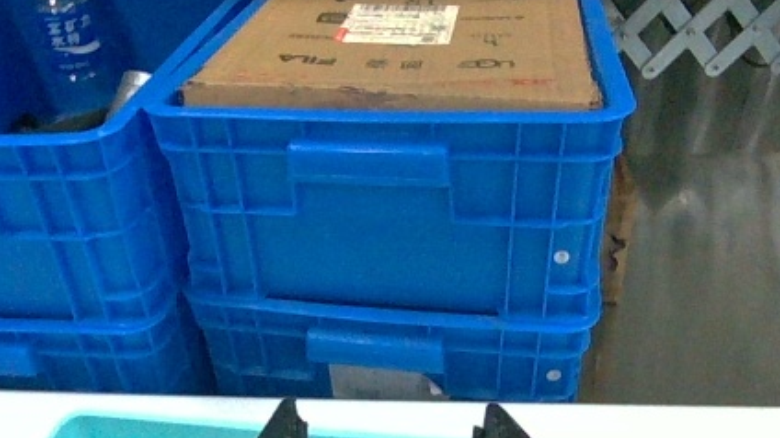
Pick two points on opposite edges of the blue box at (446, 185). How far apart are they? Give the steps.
Physical size ≈ 31.9 cm
Edges: (191, 271), (620, 127)
Size in pixels = √((620 - 191)² + (271 - 127)²) = 453 px
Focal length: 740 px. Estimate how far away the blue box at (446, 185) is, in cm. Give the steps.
Distance = focal length · physical size / size in pixels = 740 · 31.9 / 453 = 52.1 cm
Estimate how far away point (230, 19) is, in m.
0.721
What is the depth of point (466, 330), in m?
0.538
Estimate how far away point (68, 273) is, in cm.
54.2
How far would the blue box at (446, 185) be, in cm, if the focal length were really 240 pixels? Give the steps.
Distance = focal length · physical size / size in pixels = 240 · 31.9 / 453 = 16.9 cm
